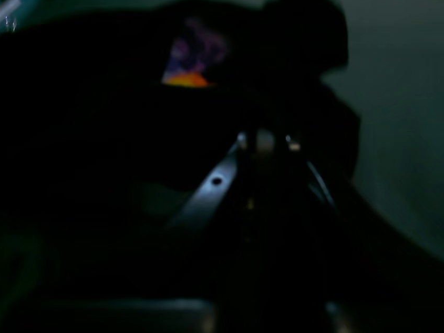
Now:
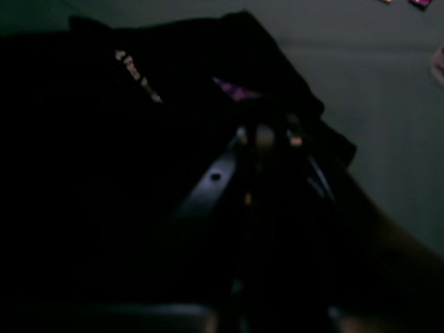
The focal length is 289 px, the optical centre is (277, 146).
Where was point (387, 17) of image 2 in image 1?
[439, 2]
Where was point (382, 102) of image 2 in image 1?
[440, 79]
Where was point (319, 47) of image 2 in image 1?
[374, 36]
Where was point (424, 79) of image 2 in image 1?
out of view
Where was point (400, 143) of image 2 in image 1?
out of view
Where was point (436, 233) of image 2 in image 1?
out of view
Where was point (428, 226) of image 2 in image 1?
out of view
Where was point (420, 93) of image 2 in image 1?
out of view
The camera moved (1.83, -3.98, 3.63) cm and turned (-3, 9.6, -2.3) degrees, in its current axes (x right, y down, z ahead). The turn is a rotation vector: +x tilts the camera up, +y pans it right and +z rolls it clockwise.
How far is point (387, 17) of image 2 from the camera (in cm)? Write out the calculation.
Match in image 1: (439, 2)
Lens distortion: small
Without the rotation = (439, 2) rotated by (3, -9.6, 2.3) degrees = (389, 0)
Disparity in y = 0 − 17 = -17 px
Pixels from centre = 0 − 146 = -146 px
Depth = (focal length × move down − pixels from centre × move ahead) / disparity = (289 × (-3.98) − (-146) × 3.63) / (-17) = (-1150.22 − (-529.98)) / (-17) = -620.24 / (-17) = 36.5 cm
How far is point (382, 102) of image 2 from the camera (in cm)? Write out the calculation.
Match in image 1: (440, 79)
Lens distortion: small
Without the rotation = (440, 79) rotated by (3, -9.6, 2.3) degrees = (385, 74)
Disparity in y = 74 − 102 = -28 px
Pixels from centre = 74 − 146 = -72 px
Depth = (focal length × move down − pixels from centre × move ahead) / disparity = (289 × (-3.98) − (-72) × 3.63) / (-28) = (-1150.22 − (-261.36)) / (-28) = -888.86 / (-28) = 31.7 cm
